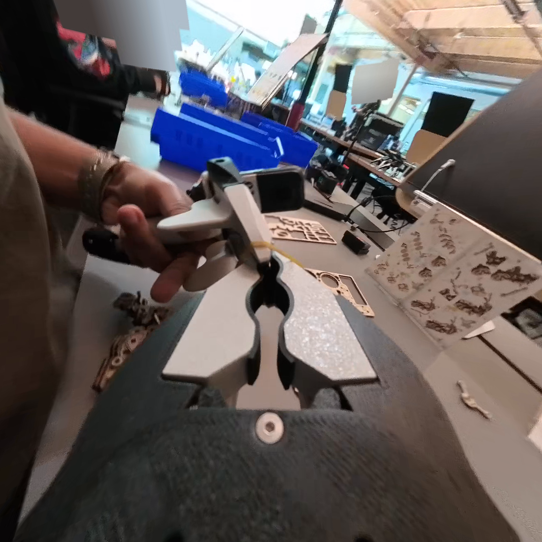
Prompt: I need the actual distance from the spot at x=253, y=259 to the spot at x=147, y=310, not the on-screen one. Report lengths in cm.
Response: 14.4 cm

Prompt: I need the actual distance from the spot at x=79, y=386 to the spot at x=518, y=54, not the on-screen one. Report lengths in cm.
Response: 715.7 cm

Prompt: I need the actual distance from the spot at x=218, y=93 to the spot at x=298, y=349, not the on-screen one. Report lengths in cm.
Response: 174.5 cm

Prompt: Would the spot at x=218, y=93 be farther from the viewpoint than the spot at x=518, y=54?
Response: no

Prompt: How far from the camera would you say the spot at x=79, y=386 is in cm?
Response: 16.8 cm

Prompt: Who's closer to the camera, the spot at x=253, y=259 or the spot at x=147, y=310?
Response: the spot at x=253, y=259

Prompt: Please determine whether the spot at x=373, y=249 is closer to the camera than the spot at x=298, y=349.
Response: no

